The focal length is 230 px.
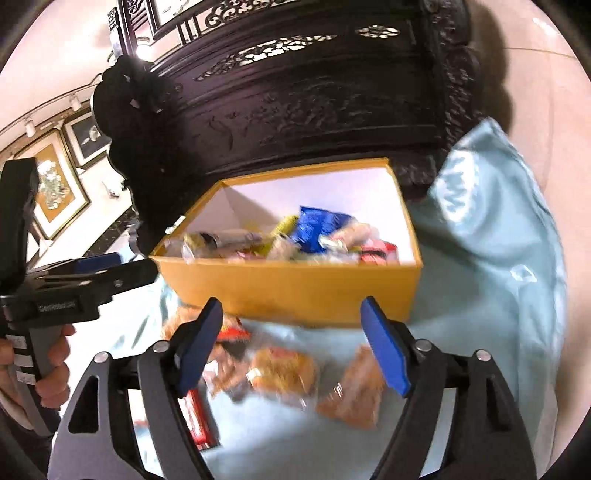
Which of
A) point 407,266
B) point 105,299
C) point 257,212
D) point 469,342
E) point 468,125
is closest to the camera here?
point 105,299

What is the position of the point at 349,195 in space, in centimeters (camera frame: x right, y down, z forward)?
(9.7, -7.9, 38.3)

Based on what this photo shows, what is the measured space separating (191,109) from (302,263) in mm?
424

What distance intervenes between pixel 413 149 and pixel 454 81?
0.552ft

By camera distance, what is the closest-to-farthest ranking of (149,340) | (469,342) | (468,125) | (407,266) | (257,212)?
(407,266) < (469,342) < (468,125) < (149,340) < (257,212)

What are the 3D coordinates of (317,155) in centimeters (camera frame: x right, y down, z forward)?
(4.6, -16.8, 42.0)

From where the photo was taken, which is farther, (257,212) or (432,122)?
(257,212)

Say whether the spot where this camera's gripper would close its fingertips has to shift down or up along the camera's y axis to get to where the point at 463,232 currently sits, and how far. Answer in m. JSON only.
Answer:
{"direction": "up", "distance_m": 0.049}

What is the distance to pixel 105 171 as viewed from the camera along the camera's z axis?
2.338m

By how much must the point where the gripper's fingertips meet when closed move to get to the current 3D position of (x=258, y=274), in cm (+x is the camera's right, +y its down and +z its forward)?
(-3.5, -0.5, 8.5)

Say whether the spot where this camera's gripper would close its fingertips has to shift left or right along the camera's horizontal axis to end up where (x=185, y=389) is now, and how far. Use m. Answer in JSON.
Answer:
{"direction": "left", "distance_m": 0.038}

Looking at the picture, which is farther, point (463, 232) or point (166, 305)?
point (166, 305)

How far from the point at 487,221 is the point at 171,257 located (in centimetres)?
41.8

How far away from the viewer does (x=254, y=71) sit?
0.328m

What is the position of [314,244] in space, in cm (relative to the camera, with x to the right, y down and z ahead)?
(3.2, 0.6, 35.1)

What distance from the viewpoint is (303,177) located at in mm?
382

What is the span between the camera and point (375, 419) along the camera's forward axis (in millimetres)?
155

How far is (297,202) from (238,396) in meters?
0.337

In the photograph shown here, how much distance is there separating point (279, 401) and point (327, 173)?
1.115ft

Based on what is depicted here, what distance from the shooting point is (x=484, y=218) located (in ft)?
0.736

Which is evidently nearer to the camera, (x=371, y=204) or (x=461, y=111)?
(x=461, y=111)

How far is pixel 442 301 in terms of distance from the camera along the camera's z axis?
241 mm

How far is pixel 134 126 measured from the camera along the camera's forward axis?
0.372 meters

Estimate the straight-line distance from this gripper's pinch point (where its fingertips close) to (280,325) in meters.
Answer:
0.172

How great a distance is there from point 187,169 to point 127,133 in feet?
0.601

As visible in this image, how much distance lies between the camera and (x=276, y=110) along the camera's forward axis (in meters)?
0.376

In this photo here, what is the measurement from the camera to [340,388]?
0.606 feet
